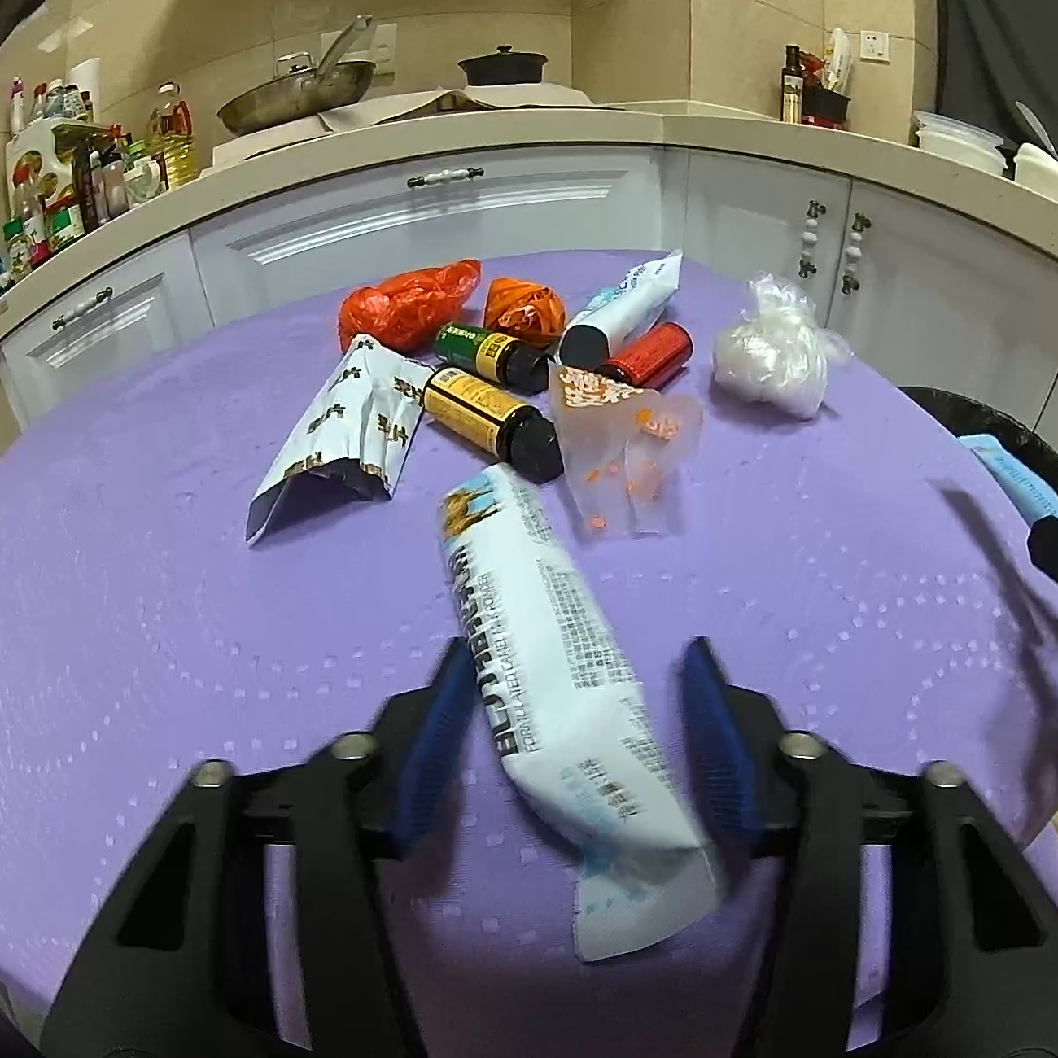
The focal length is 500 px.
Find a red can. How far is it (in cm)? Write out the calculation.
Pixel: (649, 361)
Opposite edges: (634, 342), (663, 384)
Span in pixels = √((663 − 634)² + (384 − 342)²) = 51 px
Real span ≈ 2.3 cm
Distance from the camera = focal length × real span / span in pixels = 500 × 2.3 / 51 = 22.5 cm
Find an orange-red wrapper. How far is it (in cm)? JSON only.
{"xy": [404, 310], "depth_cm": 24.2}
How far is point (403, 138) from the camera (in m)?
0.521
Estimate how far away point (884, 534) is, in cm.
16.1
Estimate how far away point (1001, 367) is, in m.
0.413
